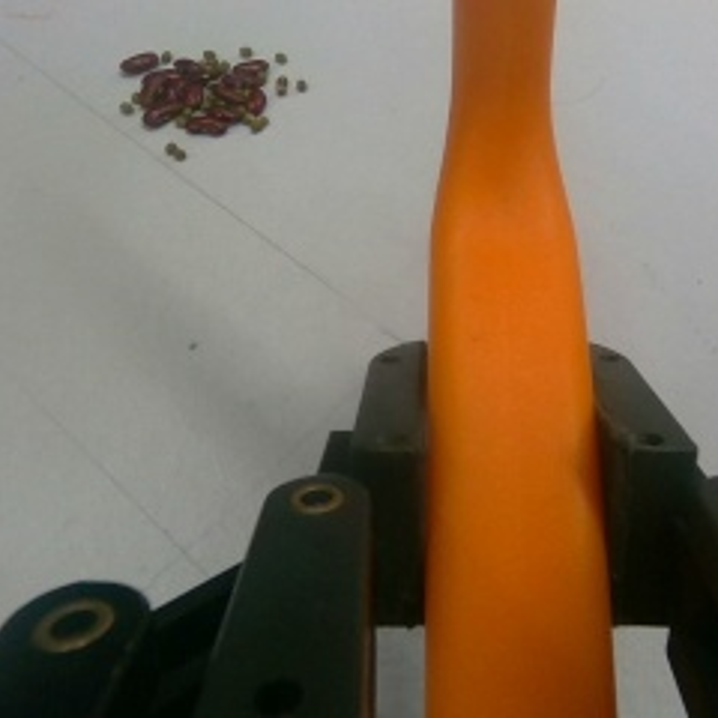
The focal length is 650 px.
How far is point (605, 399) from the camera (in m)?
0.088
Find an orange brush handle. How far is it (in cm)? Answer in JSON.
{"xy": [519, 572], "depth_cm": 7.7}
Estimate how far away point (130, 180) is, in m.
0.247
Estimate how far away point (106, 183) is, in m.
0.245
